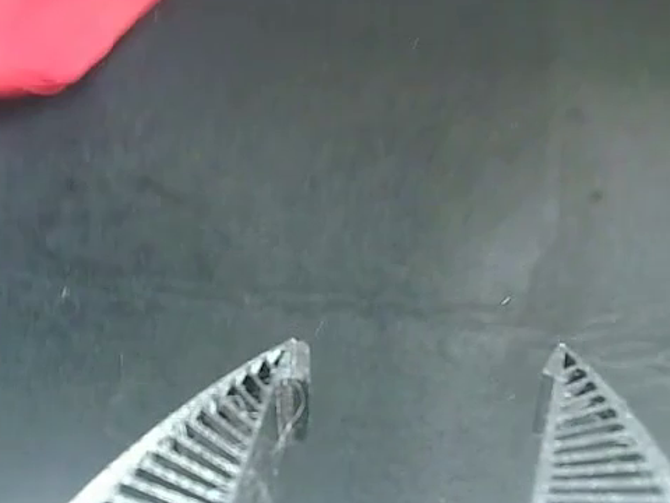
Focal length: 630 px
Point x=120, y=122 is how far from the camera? About 30.3 cm.
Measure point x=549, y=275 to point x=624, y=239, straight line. About 4.1 cm.
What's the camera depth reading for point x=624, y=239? About 29.5 cm.
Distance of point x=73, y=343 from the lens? About 27.0 cm.
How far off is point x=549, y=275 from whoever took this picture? About 28.8 cm.
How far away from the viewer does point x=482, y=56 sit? About 32.3 cm.
